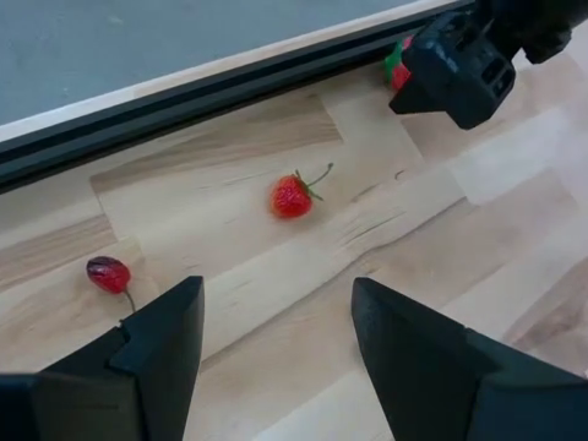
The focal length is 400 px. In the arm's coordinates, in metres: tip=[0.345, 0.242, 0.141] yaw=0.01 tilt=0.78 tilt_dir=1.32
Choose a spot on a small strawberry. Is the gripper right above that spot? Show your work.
Small strawberry: pixel (292, 195)
Where the gripper would land: (205, 344)
Gap right in the picture ≈ 0.047 m
Gap up in the picture ≈ 0.089 m
Picture right, in the arm's axes = (cos(yaw), sin(yaw)) = (cos(0.01), sin(0.01)) = (1.000, 0.010)
Picture up, in the arm's axes = (-sin(yaw), cos(yaw)) = (-0.010, 1.000)
Move = gap right * picture right + gap up * picture up = 0.047 * (1.000, 0.010) + 0.089 * (-0.010, 1.000) = (0.046, 0.089) m
Target = tip + move = (0.345, 0.242) + (0.046, 0.089) = (0.391, 0.331) m
Distance to move = sqrt(0.046^2 + 0.089^2) = 0.100 m
Lined up (within 0.02 m)? 0.100 >= 0.02, so no
